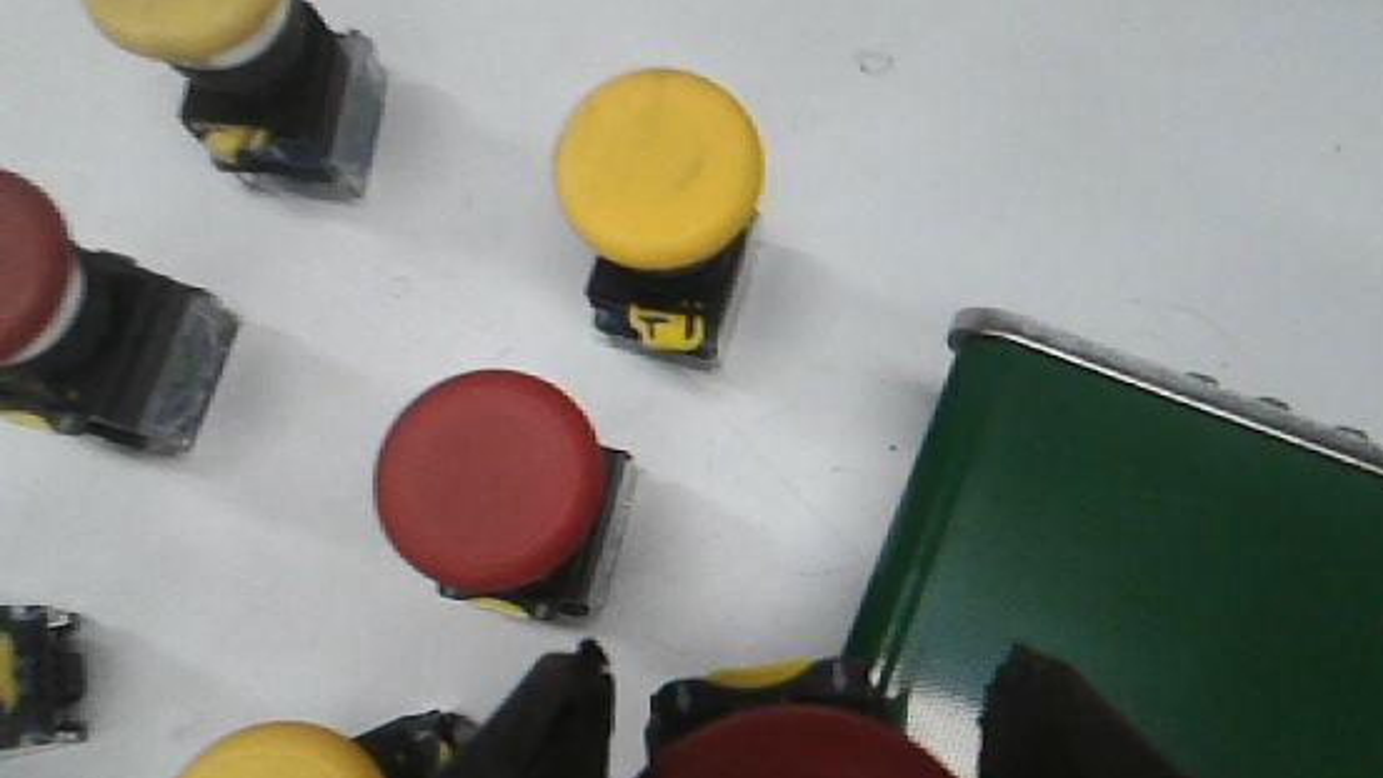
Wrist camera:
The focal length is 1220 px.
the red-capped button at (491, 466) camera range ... 8 inches
